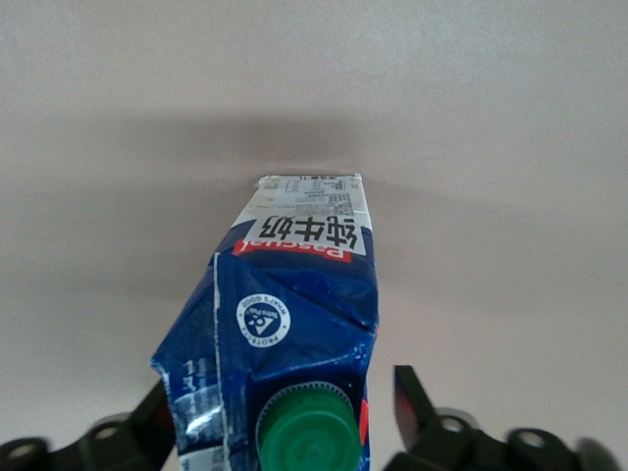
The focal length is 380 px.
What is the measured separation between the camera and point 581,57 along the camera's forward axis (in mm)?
246

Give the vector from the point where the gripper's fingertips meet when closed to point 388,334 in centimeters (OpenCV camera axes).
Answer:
(7.3, 2.5, 16.7)

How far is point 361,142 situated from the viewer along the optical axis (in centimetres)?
27.2

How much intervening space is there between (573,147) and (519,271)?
0.100 meters

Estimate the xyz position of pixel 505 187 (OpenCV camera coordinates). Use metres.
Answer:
(0.140, -0.036, 0.279)

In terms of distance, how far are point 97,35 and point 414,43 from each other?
0.212 metres

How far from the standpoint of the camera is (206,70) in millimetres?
258

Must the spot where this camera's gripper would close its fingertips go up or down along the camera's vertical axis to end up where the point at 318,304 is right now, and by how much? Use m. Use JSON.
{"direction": "up", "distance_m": 0.039}

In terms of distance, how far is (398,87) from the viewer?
0.257m

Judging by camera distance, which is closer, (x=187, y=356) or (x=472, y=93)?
(x=187, y=356)

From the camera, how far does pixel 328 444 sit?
0.104 metres

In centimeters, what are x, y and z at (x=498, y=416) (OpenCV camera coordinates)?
(17.5, 17.2, 36.1)

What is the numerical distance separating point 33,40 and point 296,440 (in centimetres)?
30.6

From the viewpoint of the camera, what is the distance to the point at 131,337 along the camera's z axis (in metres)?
0.343

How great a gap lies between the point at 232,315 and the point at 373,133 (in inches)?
7.66

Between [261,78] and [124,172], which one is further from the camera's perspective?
[124,172]

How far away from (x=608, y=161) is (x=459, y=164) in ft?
0.347

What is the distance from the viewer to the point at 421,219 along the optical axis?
0.955ft

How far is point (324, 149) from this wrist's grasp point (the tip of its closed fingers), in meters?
0.166

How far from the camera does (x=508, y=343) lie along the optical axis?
0.330 metres

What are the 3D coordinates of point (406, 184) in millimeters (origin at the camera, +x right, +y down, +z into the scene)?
(67, -39, 282)

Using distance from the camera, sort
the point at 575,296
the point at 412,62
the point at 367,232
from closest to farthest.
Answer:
the point at 367,232 < the point at 412,62 < the point at 575,296

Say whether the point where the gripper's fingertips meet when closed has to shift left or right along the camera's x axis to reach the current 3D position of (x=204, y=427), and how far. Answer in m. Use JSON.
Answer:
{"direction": "left", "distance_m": 0.021}

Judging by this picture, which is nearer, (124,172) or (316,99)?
(316,99)

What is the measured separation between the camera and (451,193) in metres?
0.283

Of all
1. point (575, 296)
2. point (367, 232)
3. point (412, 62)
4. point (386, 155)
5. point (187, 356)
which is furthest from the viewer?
point (575, 296)

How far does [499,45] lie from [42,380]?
484 mm
